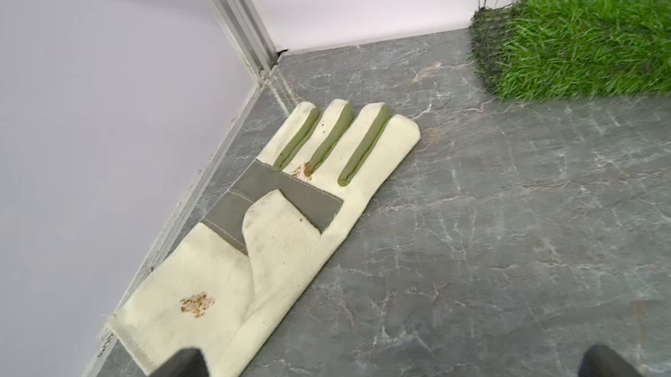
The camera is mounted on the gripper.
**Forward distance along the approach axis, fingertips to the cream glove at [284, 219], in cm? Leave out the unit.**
18.6

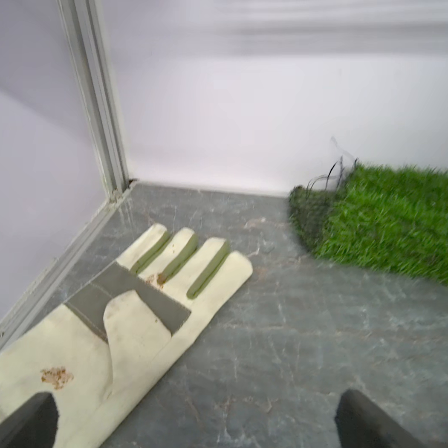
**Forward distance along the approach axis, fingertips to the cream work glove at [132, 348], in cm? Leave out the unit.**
12.6

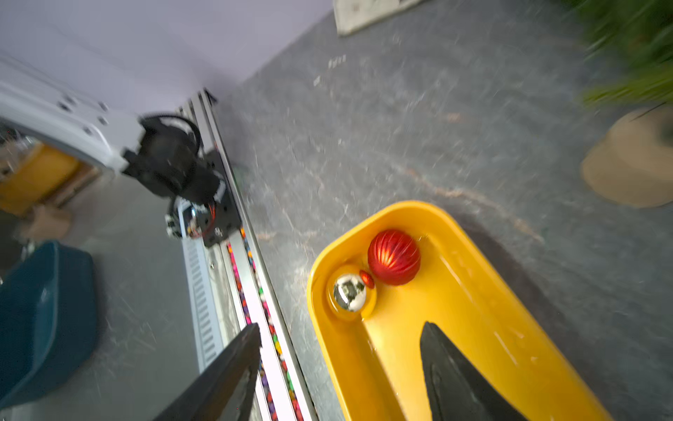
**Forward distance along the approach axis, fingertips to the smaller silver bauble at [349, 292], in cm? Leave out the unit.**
12.2

